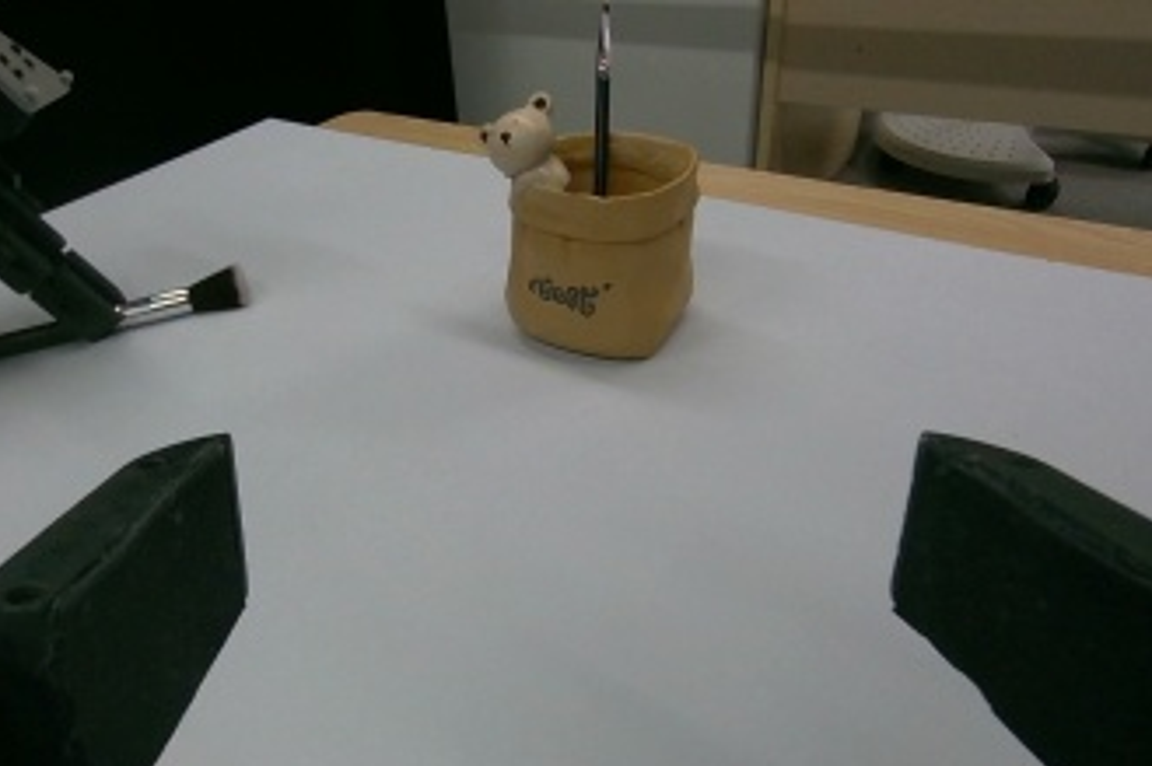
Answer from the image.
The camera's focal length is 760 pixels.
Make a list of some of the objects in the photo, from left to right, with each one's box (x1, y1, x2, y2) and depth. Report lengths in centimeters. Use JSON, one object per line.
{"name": "white bear figurine", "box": [480, 91, 571, 199], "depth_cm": 29.3}
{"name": "brown fabric pot", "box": [504, 133, 700, 357], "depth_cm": 30.6}

